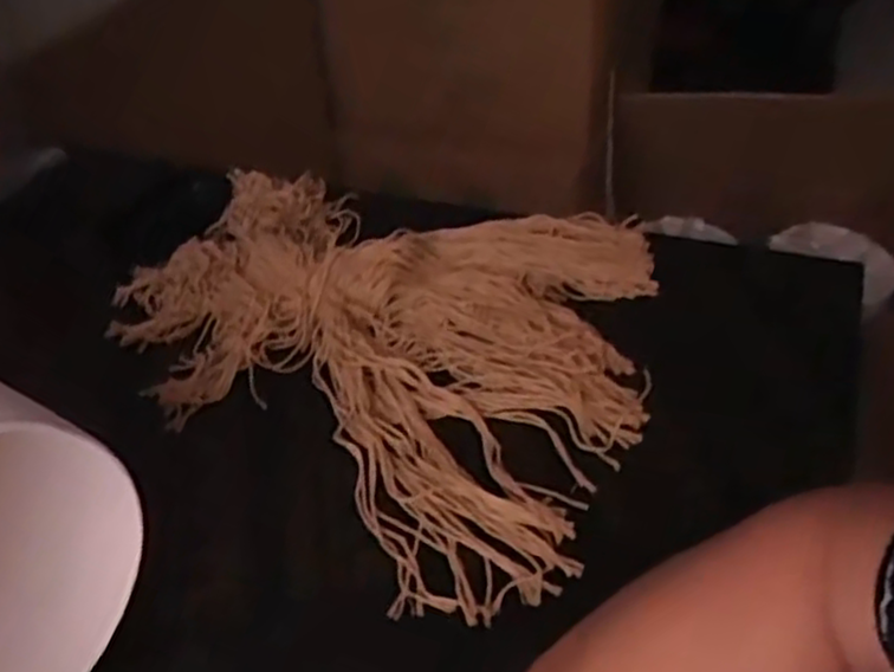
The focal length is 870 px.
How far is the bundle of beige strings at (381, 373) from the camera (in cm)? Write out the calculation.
Edges: (114, 294), (655, 294)
Real size ~ 34.8 cm
Size in pixels = 655 - 114 = 541 px
Distance from the camera = focal length * real size / size in pixels = 870 * 34.8 / 541 = 56.0 cm
